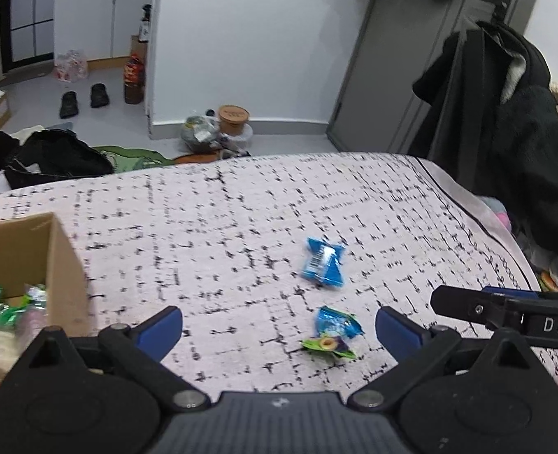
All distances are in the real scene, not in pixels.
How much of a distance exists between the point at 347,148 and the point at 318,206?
3.943 ft

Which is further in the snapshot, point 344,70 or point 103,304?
point 344,70

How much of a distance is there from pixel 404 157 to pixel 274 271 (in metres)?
0.402

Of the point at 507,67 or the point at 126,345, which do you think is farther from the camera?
the point at 507,67

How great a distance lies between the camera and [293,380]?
24.6 centimetres

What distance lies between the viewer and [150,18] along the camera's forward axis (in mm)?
1072

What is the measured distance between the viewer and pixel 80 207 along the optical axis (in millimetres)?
328

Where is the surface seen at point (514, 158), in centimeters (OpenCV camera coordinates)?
(41.2, -12.3, 41.1)

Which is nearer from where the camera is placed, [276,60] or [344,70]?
[276,60]

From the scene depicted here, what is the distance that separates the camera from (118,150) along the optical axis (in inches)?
46.17

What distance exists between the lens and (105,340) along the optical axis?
0.078 m

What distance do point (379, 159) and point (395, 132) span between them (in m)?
0.786

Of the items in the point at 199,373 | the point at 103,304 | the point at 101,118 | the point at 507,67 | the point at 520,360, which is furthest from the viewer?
the point at 101,118

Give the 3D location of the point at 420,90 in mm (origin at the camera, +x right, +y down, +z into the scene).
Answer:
(384, -374, 709)

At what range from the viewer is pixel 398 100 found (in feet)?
3.765

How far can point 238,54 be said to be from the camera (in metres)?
1.170

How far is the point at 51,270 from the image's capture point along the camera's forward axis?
16.7 cm

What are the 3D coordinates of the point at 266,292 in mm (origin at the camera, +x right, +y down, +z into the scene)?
(-13, 67, 309)

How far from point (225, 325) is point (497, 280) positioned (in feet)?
1.285

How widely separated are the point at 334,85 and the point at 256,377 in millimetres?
1513

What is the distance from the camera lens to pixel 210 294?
0.975ft

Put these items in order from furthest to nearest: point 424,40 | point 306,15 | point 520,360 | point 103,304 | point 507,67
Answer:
point 306,15 > point 424,40 > point 507,67 > point 103,304 > point 520,360

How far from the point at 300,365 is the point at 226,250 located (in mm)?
150
